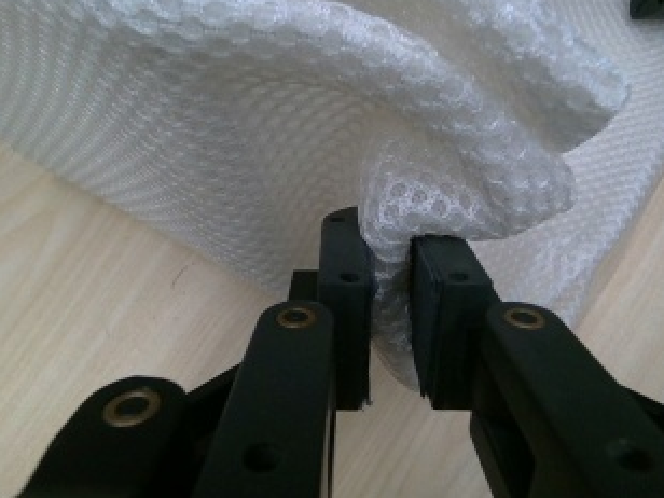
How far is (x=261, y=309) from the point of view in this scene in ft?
0.552

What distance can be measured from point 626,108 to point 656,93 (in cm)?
1.4

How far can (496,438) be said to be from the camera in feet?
0.237

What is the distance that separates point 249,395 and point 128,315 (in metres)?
0.129

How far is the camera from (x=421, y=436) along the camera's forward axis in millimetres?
152

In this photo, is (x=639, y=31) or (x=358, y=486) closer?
(x=358, y=486)

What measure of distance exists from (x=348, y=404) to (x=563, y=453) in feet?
0.134

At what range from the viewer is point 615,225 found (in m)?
0.160

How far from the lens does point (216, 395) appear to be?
0.227 feet

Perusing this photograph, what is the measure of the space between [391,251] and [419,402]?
7.9 centimetres

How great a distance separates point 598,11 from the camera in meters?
0.183

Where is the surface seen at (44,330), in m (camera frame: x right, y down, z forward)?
(-0.104, 0.030, 0.172)

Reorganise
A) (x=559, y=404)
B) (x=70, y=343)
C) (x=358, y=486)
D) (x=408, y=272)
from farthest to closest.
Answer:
(x=70, y=343)
(x=358, y=486)
(x=408, y=272)
(x=559, y=404)

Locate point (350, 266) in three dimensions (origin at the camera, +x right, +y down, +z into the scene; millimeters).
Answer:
(3, 3, 87)

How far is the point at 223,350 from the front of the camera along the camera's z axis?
0.165 metres

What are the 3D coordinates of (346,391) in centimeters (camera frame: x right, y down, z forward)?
(0.3, 2.5, 8.3)

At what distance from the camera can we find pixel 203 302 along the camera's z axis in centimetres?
17.0

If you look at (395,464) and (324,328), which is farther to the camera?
(395,464)

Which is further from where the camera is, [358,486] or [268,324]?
[358,486]

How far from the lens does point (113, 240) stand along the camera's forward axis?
7.05 inches

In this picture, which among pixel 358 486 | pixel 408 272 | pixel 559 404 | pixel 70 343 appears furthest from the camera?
pixel 70 343

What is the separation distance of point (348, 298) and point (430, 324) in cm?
1.6

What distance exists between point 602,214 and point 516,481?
0.125 metres
